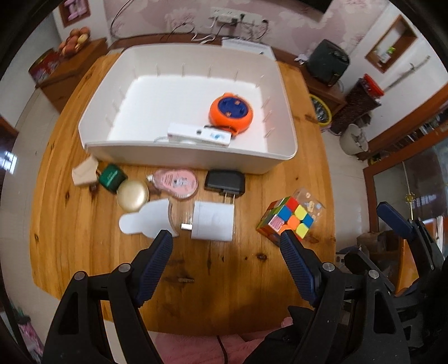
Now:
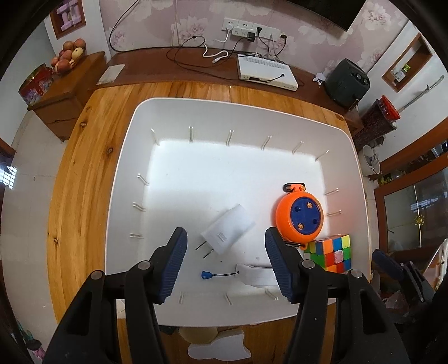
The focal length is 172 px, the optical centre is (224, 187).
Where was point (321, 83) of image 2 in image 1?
[302, 62]
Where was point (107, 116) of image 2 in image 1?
[106, 69]
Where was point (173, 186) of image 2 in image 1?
[141, 98]
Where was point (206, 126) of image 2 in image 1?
[167, 63]
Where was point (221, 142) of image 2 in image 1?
[179, 74]
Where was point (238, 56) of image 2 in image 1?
[223, 39]
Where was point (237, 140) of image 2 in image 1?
[189, 73]
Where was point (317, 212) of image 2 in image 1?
[245, 107]
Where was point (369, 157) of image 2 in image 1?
[355, 136]
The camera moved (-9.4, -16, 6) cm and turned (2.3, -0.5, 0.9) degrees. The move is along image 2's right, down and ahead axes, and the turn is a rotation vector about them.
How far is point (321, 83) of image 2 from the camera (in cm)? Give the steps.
In image 1: (302, 62)
Lens distortion: too large to triangulate
Depth by eye ≈ 85.9 cm
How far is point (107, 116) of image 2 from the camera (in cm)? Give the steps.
In image 1: (106, 69)
Lens distortion: too large to triangulate
Depth by eye ≈ 24.7 cm
